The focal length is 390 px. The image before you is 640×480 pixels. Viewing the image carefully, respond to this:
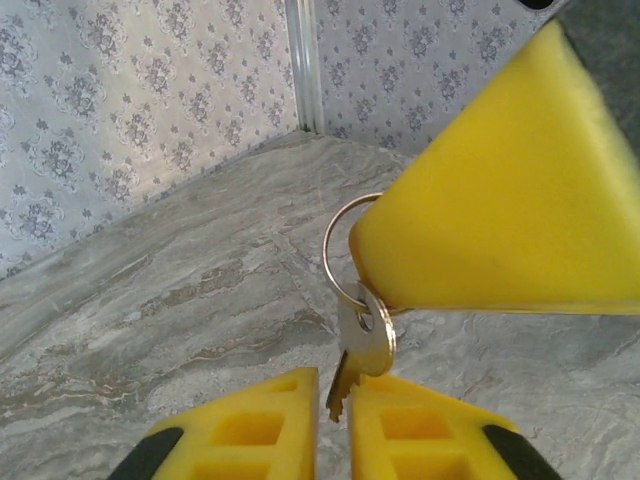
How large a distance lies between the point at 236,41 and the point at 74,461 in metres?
0.636

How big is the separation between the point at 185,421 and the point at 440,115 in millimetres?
665

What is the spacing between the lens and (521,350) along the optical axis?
334 mm

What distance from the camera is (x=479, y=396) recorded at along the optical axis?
303mm

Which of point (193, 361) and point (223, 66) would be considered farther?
point (223, 66)

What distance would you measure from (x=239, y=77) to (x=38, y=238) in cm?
41.2

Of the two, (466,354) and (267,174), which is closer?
(466,354)

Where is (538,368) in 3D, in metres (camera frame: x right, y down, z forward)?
(0.181, 0.105, 0.320)

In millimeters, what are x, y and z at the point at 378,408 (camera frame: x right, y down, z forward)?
(11, 30, 70)

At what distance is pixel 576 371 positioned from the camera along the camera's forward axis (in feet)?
1.032

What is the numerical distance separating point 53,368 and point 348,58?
650 millimetres

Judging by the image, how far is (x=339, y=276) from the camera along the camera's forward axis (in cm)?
42.3

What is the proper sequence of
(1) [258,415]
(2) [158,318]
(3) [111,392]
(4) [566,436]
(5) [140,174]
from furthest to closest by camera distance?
1. (5) [140,174]
2. (2) [158,318]
3. (3) [111,392]
4. (4) [566,436]
5. (1) [258,415]

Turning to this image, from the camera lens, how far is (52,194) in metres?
0.515

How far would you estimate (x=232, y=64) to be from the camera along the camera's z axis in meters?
0.678

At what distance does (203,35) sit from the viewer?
0.619m

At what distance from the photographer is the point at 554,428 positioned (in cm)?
27.9
